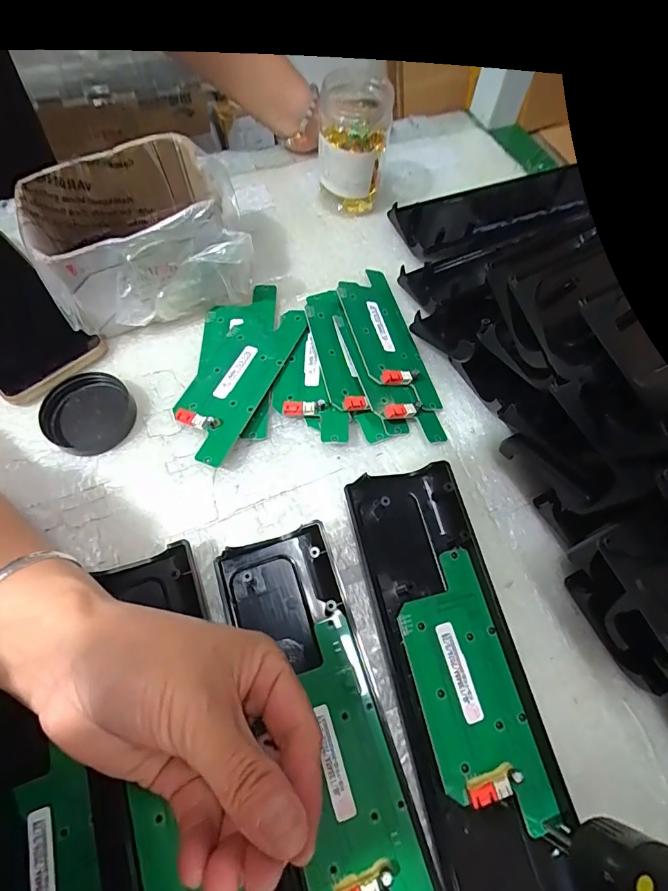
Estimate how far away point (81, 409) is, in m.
0.29
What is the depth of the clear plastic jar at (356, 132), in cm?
37.3
